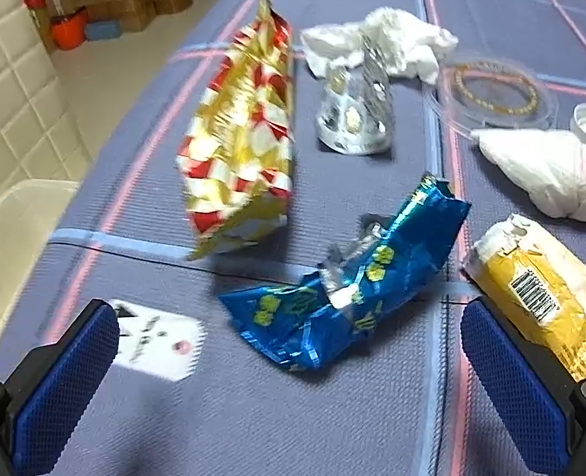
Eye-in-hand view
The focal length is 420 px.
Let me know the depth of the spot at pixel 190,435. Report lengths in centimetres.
12.9
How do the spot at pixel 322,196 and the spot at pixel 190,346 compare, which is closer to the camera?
spot at pixel 190,346
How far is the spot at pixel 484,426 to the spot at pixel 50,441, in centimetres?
13.0
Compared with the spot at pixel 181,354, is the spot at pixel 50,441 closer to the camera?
Yes.
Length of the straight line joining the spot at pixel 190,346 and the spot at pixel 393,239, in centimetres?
8.2
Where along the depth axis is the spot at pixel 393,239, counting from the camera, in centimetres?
13.0
